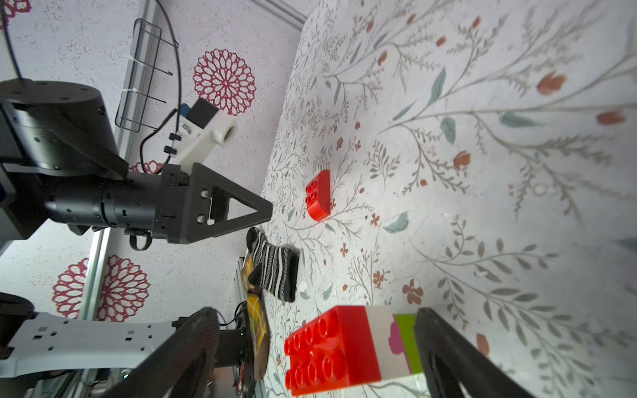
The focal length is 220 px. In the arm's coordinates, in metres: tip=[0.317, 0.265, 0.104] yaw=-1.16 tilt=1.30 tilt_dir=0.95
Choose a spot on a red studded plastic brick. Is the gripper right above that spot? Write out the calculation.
Red studded plastic brick: at (330, 350)
Going straight down, the gripper lands at: (456, 324)
Offset right in the image ~ -0.022 m
Offset up in the image ~ -0.012 m
Image right, in the arm's axes = (cos(yaw), sin(yaw)) = (cos(-1.16), sin(-1.16)) = (0.399, -0.917)
Image up, in the arm's axes = (-sin(yaw), cos(yaw)) = (0.917, 0.399)
Move = offset right * image right + offset up * image up = -0.022 * (0.399, -0.917) + (-0.012) * (0.917, 0.399) = (-0.020, 0.015) m
Goal = tip + move = (0.317, 0.265) + (-0.020, 0.015) = (0.297, 0.280) m
Distance to move = sqrt((-0.020)**2 + 0.015**2) = 0.025 m
Lined up (within 0.02 m)? 0.025 >= 0.02, so no
